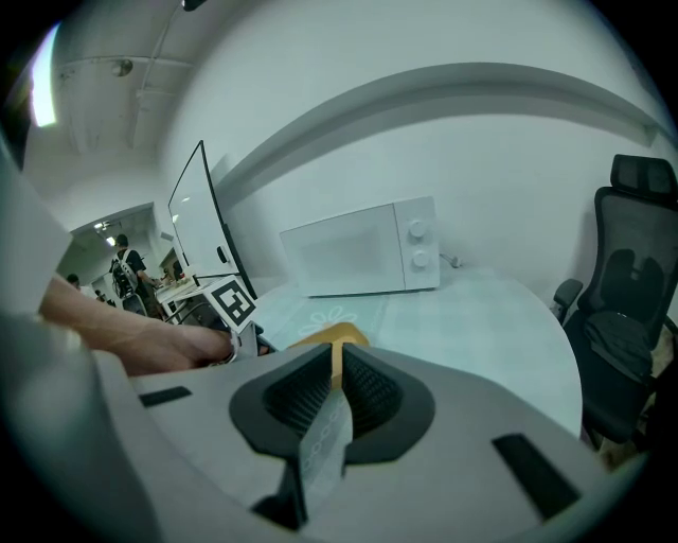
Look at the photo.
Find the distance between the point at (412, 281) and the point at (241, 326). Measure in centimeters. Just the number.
40.9
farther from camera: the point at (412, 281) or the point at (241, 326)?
point at (412, 281)
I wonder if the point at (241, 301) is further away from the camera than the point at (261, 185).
no
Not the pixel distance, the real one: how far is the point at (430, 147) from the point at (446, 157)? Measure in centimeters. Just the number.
7.7
